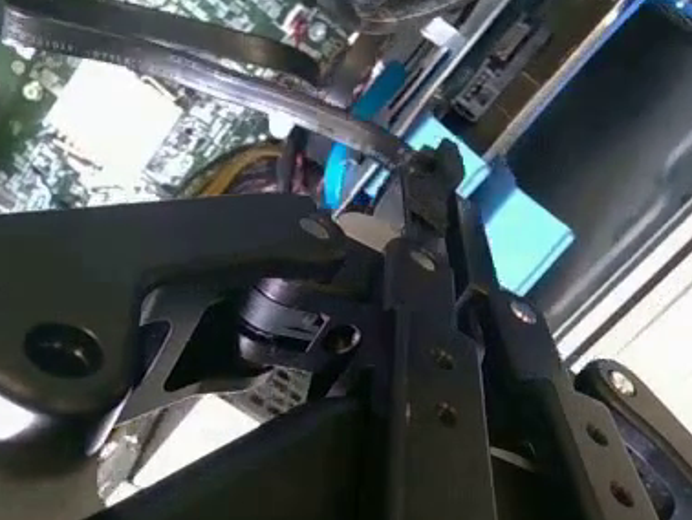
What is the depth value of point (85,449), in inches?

2.8

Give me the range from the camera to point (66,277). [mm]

79

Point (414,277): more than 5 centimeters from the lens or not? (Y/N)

Y

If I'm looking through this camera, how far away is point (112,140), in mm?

323

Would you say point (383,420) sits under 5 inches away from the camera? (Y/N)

Y

